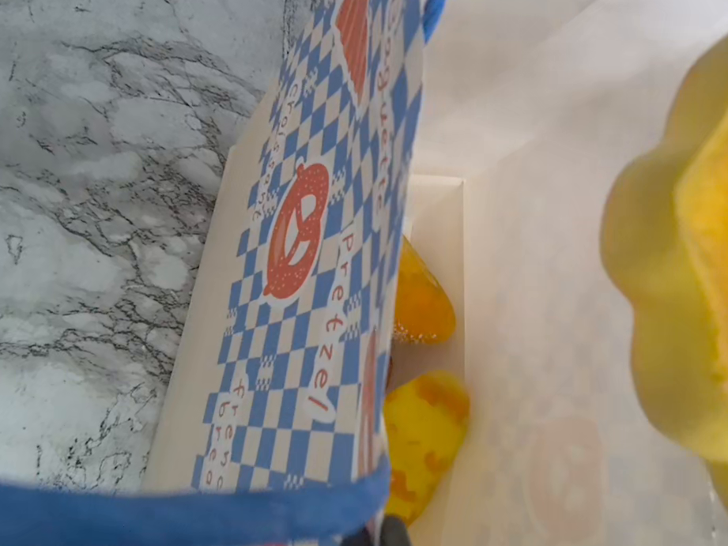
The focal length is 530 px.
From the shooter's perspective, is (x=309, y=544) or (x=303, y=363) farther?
(x=303, y=363)

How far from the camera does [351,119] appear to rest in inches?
4.47

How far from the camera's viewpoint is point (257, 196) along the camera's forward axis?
18.1cm

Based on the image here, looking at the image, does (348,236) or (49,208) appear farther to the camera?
(49,208)

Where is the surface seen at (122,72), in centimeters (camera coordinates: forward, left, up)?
(33.5, 15.6, 12.2)

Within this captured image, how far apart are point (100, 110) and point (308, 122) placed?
242 millimetres

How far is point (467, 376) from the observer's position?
29.7cm

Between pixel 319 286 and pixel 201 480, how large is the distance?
0.09 metres

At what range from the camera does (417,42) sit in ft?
0.29

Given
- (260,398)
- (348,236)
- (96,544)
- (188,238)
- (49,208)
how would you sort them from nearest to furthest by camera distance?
(96,544) < (348,236) < (260,398) < (49,208) < (188,238)

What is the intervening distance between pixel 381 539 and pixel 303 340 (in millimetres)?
43

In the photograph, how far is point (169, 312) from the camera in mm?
321

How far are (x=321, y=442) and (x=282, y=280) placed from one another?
4.6cm

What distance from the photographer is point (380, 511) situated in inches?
3.38

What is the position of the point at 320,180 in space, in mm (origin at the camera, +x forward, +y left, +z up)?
(123, 10, 20)

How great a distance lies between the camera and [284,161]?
15.8 centimetres

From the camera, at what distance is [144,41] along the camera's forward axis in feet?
1.13

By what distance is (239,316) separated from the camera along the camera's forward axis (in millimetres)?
163

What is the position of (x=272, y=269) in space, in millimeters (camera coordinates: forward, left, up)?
(145, 25, 1)

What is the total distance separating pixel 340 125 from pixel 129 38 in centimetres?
29.1

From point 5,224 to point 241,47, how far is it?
0.19 meters

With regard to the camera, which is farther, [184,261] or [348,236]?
[184,261]

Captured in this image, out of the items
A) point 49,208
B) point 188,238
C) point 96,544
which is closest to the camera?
point 96,544
